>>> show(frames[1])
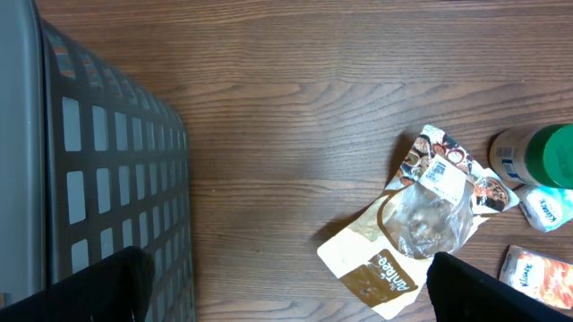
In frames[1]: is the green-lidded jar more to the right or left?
right
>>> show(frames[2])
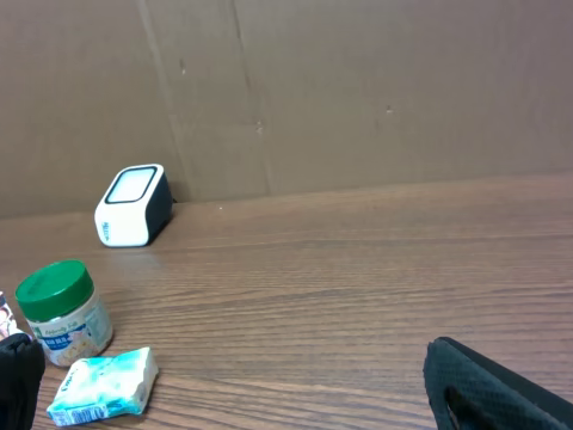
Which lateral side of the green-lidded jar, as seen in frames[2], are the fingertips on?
right
